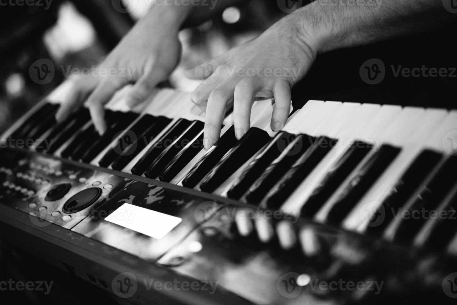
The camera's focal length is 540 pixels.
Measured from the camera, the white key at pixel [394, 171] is 44.1 cm away.
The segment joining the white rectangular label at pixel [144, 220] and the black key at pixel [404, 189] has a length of 23.6 cm.
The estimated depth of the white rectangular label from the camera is 50.8 cm.
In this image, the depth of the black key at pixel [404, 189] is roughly 42.2 cm.
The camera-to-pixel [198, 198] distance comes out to 50.8 cm.
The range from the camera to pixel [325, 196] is 44.7 cm.
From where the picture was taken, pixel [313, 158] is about 48.6 cm away.
